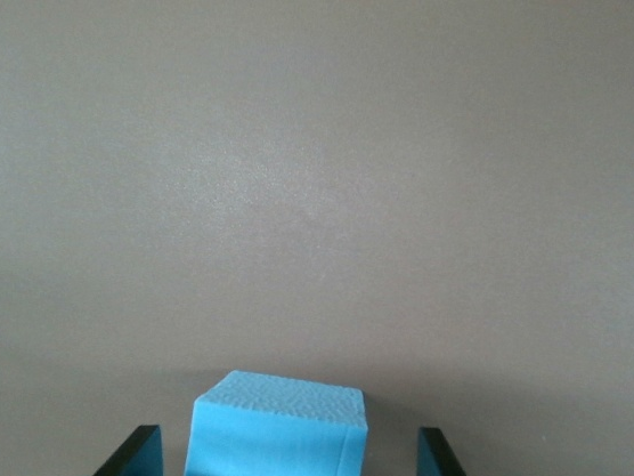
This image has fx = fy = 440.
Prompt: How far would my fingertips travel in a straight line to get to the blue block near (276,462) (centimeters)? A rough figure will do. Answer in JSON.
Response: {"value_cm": 2}

